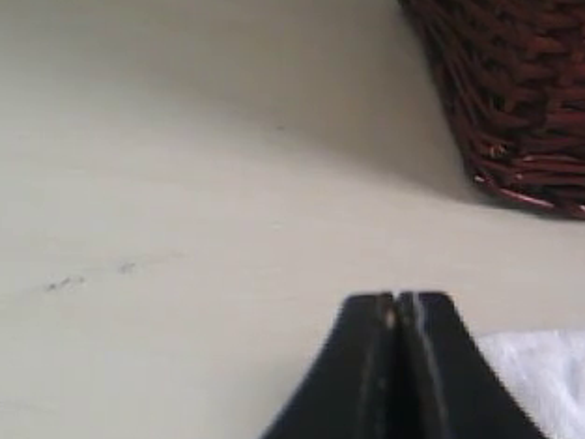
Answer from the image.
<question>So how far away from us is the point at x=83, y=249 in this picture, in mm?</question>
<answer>385mm</answer>
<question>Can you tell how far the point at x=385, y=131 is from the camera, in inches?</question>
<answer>20in</answer>
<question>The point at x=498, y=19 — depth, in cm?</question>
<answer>44cm</answer>
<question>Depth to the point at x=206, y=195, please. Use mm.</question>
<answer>425mm</answer>
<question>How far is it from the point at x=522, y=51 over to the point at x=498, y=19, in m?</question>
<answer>0.03m</answer>
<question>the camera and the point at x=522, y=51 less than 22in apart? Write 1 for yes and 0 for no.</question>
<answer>1</answer>
